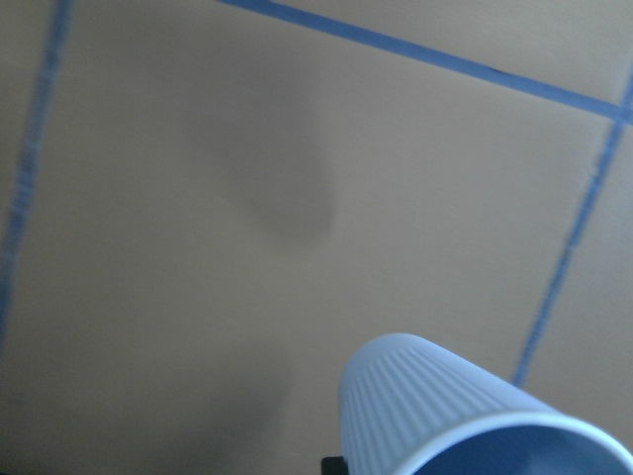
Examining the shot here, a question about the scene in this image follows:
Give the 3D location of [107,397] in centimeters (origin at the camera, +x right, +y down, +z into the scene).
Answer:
(-16.3, 12.2, 35.7)

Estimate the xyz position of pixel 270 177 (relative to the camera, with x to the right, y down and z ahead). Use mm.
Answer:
(-34, -45, 333)

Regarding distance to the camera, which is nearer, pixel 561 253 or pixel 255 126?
pixel 255 126

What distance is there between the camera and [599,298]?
1.161 ft

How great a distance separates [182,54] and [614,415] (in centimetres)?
43.3

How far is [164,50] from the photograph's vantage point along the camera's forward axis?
1.037 feet

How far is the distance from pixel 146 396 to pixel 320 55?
28.6 cm

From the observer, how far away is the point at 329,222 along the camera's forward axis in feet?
1.115

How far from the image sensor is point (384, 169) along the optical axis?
33.4 cm

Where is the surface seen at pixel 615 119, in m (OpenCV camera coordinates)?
(0.217, -0.088, 0.333)

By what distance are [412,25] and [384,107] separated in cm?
5.8

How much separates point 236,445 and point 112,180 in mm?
226

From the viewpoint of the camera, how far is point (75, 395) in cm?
35.6

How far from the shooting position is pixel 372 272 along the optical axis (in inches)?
13.66

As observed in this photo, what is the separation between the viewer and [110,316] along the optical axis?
1.136ft

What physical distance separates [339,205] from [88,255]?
0.188 metres

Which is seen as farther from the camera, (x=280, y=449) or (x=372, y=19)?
(x=280, y=449)

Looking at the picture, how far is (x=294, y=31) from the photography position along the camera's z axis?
31.7 centimetres

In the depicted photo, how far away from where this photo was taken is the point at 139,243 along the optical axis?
13.31 inches

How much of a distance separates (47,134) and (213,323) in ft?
0.585
